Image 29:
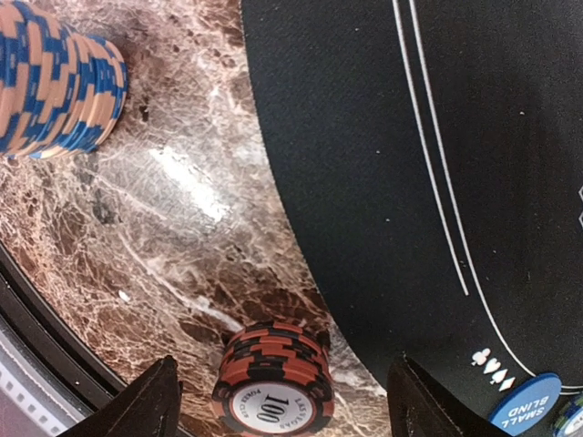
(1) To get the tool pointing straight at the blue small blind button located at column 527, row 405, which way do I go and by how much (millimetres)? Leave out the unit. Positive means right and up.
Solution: (126, -46)
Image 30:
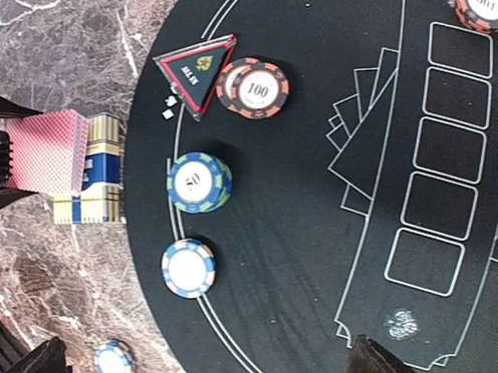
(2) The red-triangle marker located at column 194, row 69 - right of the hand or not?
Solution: nope
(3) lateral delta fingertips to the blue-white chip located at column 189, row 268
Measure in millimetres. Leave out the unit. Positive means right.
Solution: -14
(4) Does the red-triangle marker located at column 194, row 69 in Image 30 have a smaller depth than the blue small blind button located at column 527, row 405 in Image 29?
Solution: nope
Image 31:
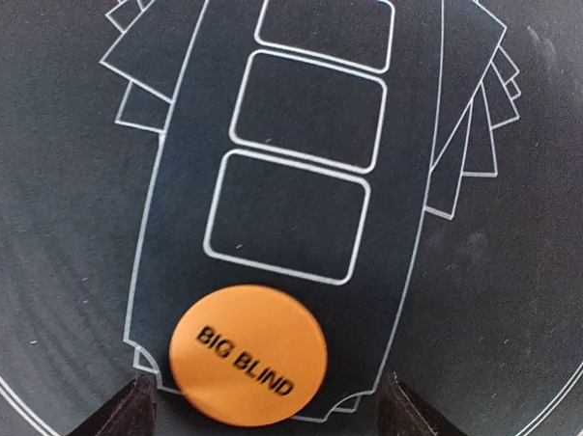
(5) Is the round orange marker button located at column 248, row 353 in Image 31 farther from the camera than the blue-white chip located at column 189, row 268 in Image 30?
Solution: nope
